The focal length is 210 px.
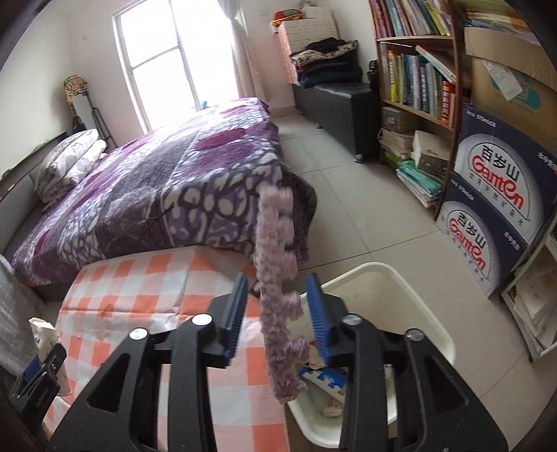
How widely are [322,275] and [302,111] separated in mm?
1773

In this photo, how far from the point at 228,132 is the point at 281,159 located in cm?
29.9

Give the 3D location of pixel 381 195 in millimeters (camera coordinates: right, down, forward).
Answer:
(443, -135, 850)

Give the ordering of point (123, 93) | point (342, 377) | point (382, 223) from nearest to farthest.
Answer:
point (342, 377) → point (382, 223) → point (123, 93)

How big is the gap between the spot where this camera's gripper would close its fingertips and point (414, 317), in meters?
0.26

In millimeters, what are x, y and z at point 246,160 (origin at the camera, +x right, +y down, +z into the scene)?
(-73, -152, 473)

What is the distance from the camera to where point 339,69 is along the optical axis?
48.84 inches

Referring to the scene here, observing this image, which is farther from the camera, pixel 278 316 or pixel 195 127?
pixel 195 127

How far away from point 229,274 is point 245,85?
2.06m

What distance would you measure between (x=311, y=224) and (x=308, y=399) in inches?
23.42

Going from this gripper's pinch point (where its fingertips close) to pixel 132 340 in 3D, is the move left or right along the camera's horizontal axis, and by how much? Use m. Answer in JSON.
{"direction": "left", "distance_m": 0.054}

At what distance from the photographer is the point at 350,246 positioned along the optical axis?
686 millimetres

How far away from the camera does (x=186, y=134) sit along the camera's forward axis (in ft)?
2.85

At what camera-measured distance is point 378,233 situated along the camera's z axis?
2.295 ft

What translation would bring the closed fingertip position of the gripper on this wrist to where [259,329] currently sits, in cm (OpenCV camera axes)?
(-2.8, 10.9, 15.1)

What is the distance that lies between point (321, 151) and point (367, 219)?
68.0 centimetres

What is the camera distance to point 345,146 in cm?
114.2

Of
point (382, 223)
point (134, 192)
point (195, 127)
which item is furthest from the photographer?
point (195, 127)

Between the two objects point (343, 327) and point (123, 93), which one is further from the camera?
point (123, 93)

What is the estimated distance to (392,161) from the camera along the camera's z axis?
2.988 feet

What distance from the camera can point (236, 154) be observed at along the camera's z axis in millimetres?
510

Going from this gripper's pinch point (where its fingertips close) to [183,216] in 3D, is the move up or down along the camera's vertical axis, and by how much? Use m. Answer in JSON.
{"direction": "up", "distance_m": 0.060}

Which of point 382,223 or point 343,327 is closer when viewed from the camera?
point 343,327

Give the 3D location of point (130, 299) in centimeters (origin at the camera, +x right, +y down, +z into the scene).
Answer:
(-29.3, 14.3, 33.2)

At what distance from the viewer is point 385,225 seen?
0.72m

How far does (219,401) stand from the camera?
199mm

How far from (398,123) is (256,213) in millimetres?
791
